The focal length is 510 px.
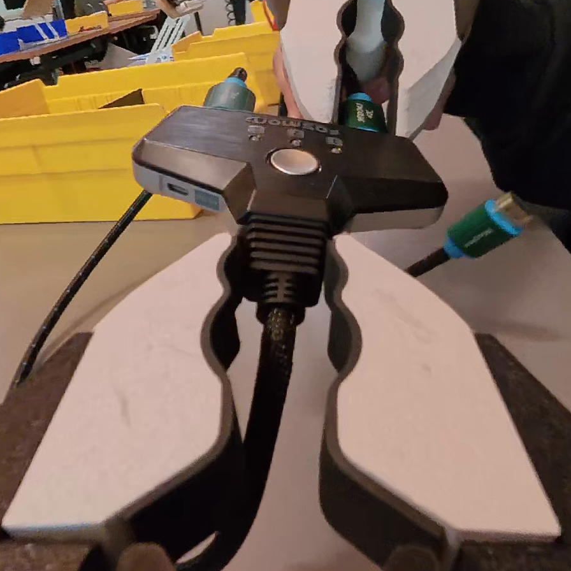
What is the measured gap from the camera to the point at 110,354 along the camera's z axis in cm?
8.8

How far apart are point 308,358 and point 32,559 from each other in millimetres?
218

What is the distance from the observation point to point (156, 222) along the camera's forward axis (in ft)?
1.51

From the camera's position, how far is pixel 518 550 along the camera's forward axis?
2.40 inches

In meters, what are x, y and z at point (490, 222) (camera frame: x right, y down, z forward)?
(0.080, -0.025, 0.201)

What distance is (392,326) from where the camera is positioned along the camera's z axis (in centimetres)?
9.5

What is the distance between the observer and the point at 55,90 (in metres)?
0.63

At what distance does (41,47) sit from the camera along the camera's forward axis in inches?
119.94

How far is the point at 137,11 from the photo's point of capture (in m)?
4.36

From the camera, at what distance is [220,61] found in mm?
563

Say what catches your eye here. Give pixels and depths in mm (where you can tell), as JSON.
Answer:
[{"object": "ribbed cable collar", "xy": [282, 257]}, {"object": "black HDMI switch", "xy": [285, 171], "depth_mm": 151}]

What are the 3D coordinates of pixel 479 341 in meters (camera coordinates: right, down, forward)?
(0.035, 0.010, 0.092)
